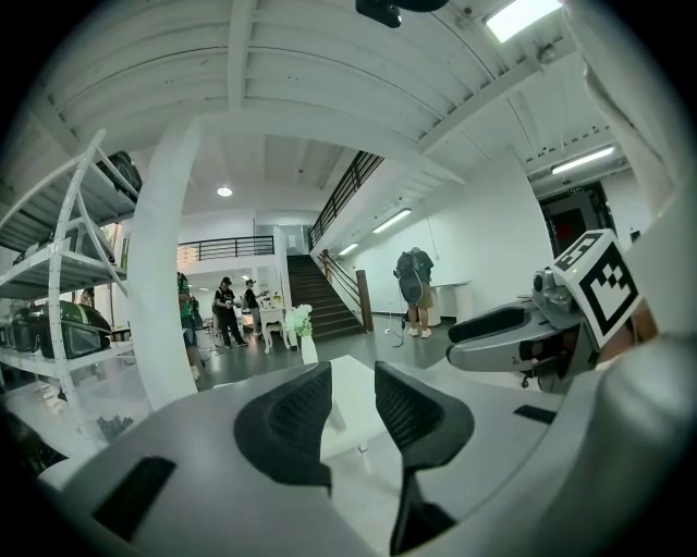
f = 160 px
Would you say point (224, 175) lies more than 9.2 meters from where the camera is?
No.
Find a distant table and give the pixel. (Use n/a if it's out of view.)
(350, 384)
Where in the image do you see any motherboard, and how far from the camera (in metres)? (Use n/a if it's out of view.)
n/a
